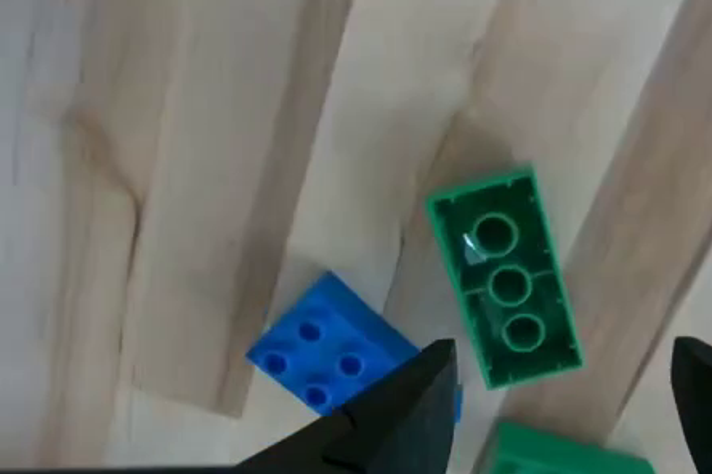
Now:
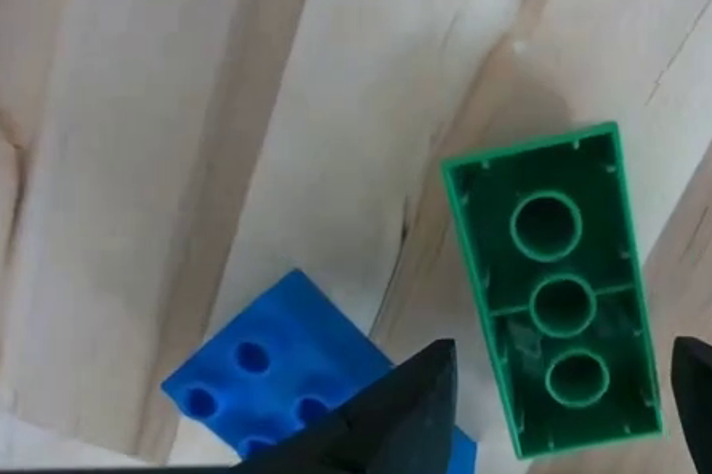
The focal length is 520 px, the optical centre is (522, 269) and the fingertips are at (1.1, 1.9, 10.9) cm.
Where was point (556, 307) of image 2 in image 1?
[506, 287]
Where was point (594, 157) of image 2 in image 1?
[521, 191]
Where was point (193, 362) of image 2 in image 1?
[265, 338]
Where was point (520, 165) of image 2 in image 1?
[475, 198]
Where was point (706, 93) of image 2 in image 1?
[600, 138]
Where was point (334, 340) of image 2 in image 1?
[359, 319]
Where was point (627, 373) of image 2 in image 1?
[556, 327]
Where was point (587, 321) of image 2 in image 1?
[527, 295]
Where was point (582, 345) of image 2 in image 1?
[525, 310]
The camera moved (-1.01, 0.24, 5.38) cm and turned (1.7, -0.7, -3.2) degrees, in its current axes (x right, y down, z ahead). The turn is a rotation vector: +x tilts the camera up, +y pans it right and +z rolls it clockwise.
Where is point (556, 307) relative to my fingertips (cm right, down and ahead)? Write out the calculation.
Same point in image 1: (506, 287)
Lens distortion: small
With the camera's turn undone = (506, 287) rotated by (-1.7, 0.7, 3.2) degrees = (511, 302)
Parallax in x = 511 - 556 = -45 px
Pixels from centre = 511 - 522 = -11 px
Depth = (focal length * move right - pixels from centre * move ahead) / parallax = (520 * (-1.01) - (-11) * 5.38) / (-45) = (-525.2 - (-59.18)) / (-45) = -466.02 / (-45) = 10.4 cm
Right of the camera = (x - centre x) * depth / focal length = (556 - 522) * 10.4 / 520 = 0.7 cm
Down from the camera = (y - centre y) * depth / focal length = (307 - 269) * 10.4 / 520 = 0.8 cm
Offset = (right, down, depth) - fingertips = (0.7, 0.8, 10.4) - (1.1, 1.9, 10.9) = (-0.4, -1.1, -0.5) cm
Would the fingertips close on that exact spot? maybe
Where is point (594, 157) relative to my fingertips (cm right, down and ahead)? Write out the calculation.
Same point in image 1: (521, 191)
Lens distortion: small
With the camera's turn undone = (521, 191) rotated by (-1.7, 0.7, 3.2) degrees = (531, 207)
Parallax in x = 531 - 594 = -63 px
Pixels from centre = 531 - 522 = 9 px
Depth = (focal length * move right - pixels from centre * move ahead) / parallax = (520 * (-1.01) - 9 * 5.38) / (-63) = (-525.2 - 48.42) / (-63) = -573.62 / (-63) = 9.1 cm
Right of the camera = (x - centre x) * depth / focal length = (594 - 522) * 9.1 / 520 = 1.3 cm
Down from the camera = (y - centre y) * depth / focal length = (157 - 269) * 9.1 / 520 = -2.0 cm
Offset = (right, down, depth) - fingertips = (1.3, -2.0, 9.1) - (1.1, 1.9, 10.9) = (0.2, -3.9, -1.8) cm
Would the fingertips close on that exact spot? no
